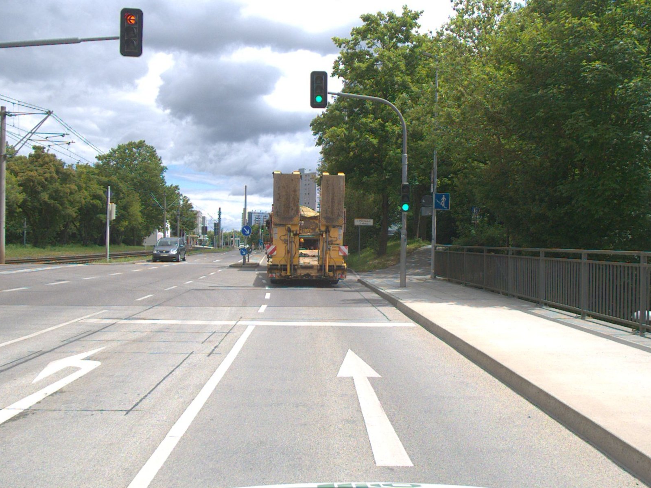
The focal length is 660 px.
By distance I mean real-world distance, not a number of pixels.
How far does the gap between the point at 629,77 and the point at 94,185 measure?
64.1 meters

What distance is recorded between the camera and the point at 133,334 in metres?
10.7

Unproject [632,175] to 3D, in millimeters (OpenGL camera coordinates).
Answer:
(7262, 1551, -15416)

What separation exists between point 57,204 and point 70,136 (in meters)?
25.5

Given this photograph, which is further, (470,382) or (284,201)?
(284,201)

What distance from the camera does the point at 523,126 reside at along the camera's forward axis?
16.7m

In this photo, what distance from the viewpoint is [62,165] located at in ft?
190

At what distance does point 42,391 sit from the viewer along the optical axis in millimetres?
6812

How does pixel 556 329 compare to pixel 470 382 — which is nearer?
pixel 470 382

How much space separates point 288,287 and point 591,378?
48.1ft

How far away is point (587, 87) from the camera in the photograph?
15928mm

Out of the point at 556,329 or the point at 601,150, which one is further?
the point at 601,150

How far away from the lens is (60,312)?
13547mm

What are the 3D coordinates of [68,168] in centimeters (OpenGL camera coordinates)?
(-2602, 729, -6705)

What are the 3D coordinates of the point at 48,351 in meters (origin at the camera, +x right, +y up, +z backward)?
(-3.80, -1.41, -9.08)

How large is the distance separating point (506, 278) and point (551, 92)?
176 inches

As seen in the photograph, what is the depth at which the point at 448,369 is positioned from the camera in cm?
800

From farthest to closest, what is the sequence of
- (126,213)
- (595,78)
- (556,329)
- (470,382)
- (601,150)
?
(126,213) > (601,150) > (595,78) > (556,329) > (470,382)

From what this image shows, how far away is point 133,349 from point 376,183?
974 inches

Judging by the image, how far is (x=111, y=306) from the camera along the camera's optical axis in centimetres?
1501

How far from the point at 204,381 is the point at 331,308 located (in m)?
7.92

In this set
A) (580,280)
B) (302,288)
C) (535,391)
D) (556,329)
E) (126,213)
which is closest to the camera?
(535,391)

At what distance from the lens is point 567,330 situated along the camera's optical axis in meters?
10.2
